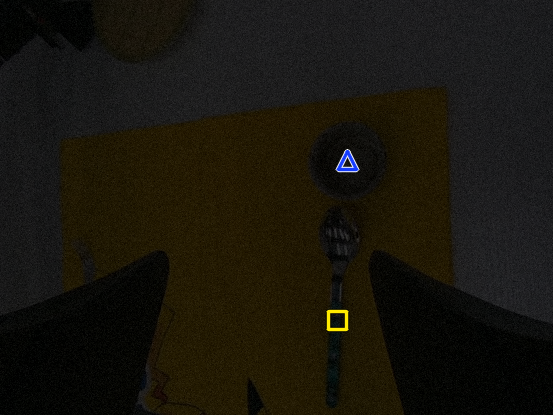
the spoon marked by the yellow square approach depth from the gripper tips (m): 0.06
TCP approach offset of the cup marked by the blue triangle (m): 0.18
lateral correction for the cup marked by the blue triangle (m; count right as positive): +0.08
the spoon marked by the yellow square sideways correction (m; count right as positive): +0.07
